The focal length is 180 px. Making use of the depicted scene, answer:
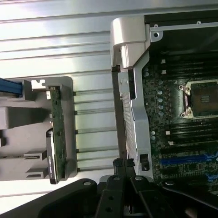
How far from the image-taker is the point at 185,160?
13.80 inches

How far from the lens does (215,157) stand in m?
0.35

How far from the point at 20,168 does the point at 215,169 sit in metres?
0.40

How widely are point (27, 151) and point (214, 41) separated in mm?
394

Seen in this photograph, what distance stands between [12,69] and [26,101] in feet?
0.28

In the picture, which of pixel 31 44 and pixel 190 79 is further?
pixel 31 44

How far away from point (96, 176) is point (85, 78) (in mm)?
205

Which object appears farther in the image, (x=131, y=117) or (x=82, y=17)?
(x=82, y=17)

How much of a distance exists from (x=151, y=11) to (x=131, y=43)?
0.712 ft

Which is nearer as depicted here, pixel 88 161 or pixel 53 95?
pixel 53 95

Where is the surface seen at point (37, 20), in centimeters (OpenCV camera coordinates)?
(-14.7, -18.3, 37.3)

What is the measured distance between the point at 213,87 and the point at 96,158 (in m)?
0.28

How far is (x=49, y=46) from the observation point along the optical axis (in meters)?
0.37

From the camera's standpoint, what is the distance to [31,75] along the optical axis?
1.229 feet

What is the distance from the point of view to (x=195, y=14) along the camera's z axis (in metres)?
0.20

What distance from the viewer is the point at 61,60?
1.224 feet

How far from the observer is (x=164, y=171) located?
35.2 cm

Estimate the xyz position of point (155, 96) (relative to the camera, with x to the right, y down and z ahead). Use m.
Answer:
(0.093, -0.025, 0.351)

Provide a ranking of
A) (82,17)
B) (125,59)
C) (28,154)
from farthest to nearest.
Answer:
1. (82,17)
2. (28,154)
3. (125,59)

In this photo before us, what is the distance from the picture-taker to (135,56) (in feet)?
0.67

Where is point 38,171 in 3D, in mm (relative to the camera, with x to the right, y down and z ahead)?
(-136, 121, 345)

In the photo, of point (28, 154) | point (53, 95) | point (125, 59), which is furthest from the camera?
point (28, 154)

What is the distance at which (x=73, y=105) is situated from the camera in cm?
37.4
